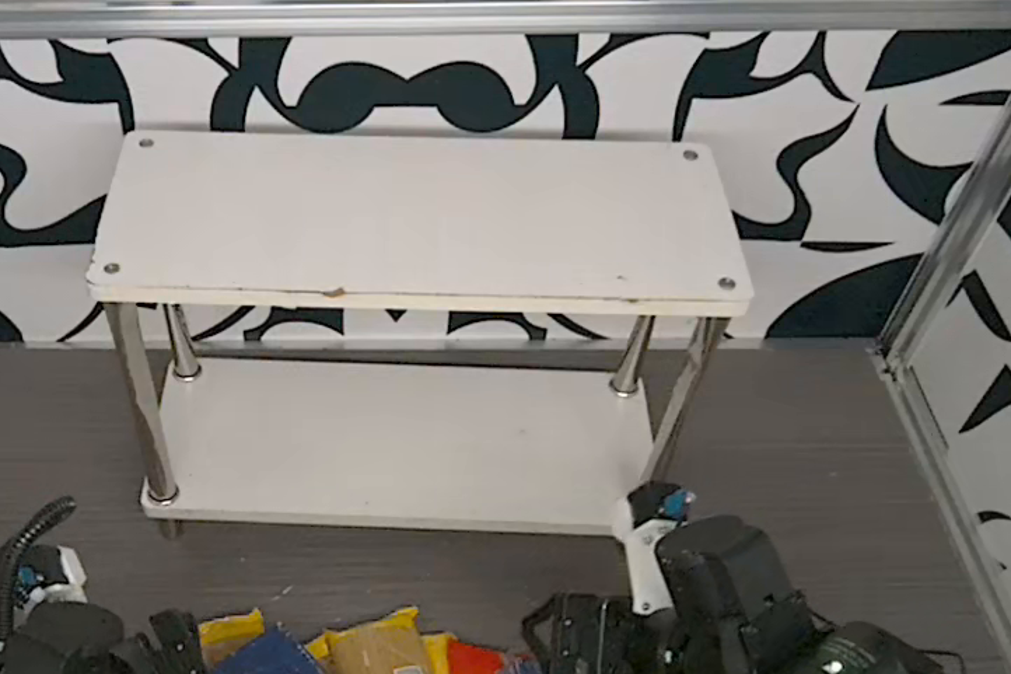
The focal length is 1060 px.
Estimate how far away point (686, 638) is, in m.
0.687
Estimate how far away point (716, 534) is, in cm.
62.4
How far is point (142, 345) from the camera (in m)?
0.876
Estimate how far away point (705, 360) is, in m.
0.835
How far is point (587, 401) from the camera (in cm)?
112.4
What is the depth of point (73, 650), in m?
0.592
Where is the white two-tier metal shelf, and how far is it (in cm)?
(469, 334), 126.9 cm
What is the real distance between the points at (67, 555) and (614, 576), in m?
0.552
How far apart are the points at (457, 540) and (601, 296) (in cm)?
35.8
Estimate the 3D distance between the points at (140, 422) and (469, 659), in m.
0.358
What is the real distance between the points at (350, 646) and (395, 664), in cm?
4.4
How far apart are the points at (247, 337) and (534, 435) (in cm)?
38.6
